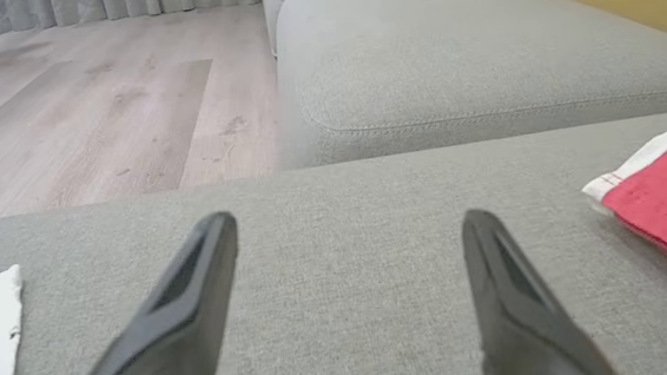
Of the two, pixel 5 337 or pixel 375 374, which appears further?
pixel 5 337

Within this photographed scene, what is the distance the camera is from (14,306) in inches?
11.67

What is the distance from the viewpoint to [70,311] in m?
0.293

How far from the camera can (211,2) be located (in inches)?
138.91

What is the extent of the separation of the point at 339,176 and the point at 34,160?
136.2 cm

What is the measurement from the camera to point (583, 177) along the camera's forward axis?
0.357 metres

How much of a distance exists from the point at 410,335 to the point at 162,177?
1.183 m

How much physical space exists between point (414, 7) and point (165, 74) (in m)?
1.400

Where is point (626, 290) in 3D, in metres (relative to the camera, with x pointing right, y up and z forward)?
(0.132, -0.047, 0.255)

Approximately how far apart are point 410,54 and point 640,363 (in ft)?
1.874

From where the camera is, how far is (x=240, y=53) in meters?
2.384

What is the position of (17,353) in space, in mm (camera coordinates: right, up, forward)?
(-147, -77, 269)

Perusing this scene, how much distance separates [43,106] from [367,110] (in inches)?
65.68

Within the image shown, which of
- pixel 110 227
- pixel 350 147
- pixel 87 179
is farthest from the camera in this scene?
pixel 87 179

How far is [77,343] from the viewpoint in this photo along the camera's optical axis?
0.883 ft

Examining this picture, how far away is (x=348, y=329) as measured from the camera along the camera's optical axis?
254 millimetres

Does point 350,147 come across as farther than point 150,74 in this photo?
No

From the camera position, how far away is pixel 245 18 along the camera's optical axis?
305.8 centimetres

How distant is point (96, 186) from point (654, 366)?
130.1 cm

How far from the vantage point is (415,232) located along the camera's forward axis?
321 mm

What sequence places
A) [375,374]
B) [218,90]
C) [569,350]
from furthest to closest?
[218,90] > [375,374] > [569,350]

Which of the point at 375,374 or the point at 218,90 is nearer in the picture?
the point at 375,374

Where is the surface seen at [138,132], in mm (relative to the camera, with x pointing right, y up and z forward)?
(-552, 156, 1648)
